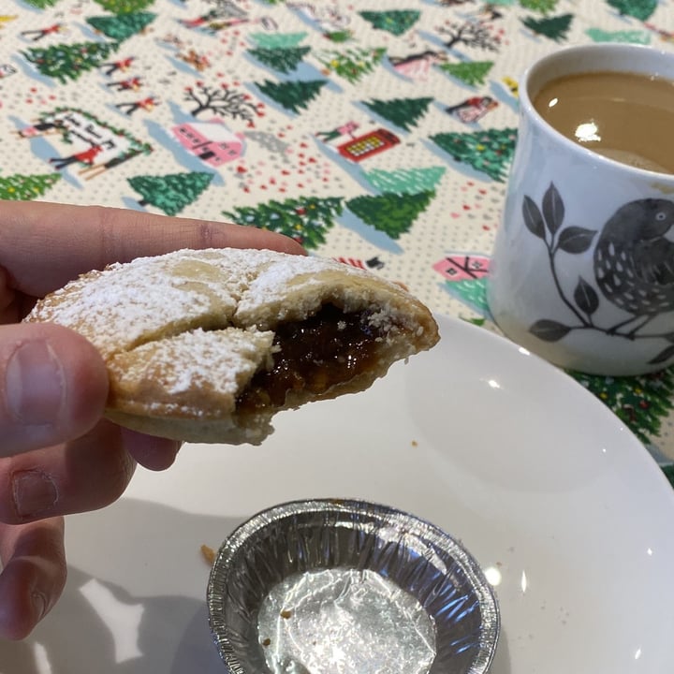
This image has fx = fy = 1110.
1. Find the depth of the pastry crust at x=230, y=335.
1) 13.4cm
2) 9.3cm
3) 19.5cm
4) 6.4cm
3) 19.5cm
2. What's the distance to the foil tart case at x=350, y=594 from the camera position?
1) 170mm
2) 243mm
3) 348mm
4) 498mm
2) 243mm
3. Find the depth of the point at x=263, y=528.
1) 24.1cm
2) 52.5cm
1) 24.1cm
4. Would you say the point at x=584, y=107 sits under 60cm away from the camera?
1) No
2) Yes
2) Yes
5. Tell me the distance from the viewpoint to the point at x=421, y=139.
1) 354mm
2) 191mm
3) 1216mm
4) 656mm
1) 354mm
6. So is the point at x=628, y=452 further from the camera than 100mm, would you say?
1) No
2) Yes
2) Yes
